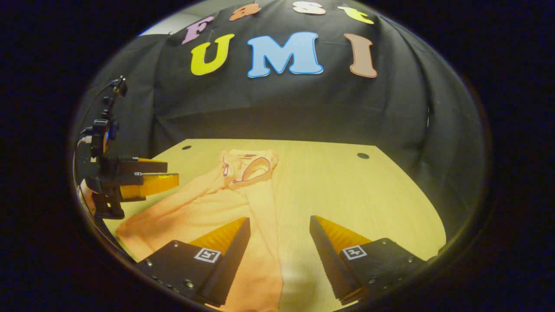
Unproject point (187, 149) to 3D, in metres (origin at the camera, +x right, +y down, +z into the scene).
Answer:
(-0.467, -0.060, 0.604)

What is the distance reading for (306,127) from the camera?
622 millimetres

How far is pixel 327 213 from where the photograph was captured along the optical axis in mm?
258

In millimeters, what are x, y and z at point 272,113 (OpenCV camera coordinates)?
(-24, -242, 608)

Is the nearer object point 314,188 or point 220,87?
point 314,188

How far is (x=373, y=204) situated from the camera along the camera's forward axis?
26.0 centimetres

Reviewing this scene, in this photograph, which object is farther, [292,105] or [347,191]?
[292,105]

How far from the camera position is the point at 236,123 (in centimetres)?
66.3

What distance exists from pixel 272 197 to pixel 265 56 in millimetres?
665

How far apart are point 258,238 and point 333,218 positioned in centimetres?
15.3

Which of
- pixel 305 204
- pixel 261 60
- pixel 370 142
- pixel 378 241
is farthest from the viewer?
pixel 370 142

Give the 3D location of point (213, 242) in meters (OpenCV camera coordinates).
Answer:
(-0.053, 0.077, 0.085)

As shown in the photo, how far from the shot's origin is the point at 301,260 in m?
0.164

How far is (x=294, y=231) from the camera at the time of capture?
0.730 feet

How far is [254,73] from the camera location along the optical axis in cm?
52.8

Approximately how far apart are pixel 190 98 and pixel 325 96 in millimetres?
743

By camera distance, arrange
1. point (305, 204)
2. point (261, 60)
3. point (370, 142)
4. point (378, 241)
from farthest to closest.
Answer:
point (370, 142), point (261, 60), point (305, 204), point (378, 241)

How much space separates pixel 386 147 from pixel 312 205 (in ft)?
1.936

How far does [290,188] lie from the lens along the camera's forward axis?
13.36 inches

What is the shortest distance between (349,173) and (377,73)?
0.569 m

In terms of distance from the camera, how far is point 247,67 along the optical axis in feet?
1.691

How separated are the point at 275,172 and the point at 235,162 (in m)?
0.123

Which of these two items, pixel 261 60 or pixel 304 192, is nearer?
pixel 304 192
